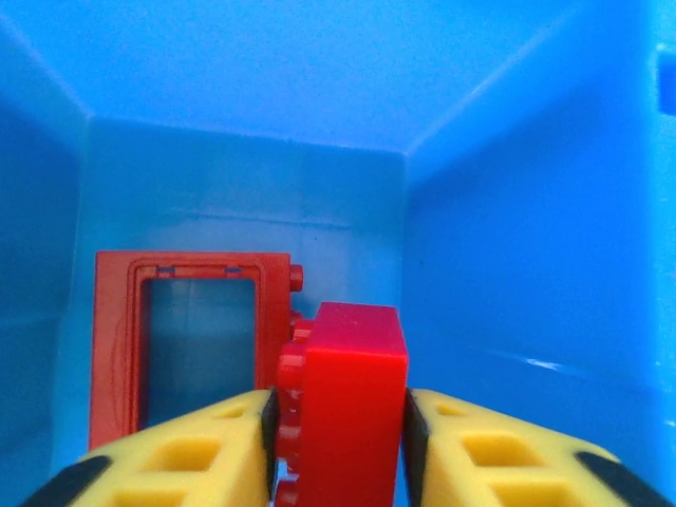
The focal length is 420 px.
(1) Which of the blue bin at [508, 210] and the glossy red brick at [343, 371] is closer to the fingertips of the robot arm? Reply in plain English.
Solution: It would be the glossy red brick.
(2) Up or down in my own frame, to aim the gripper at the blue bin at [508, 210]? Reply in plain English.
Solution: Move up.
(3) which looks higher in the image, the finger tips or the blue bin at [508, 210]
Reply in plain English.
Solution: The blue bin at [508, 210] is higher in the image.
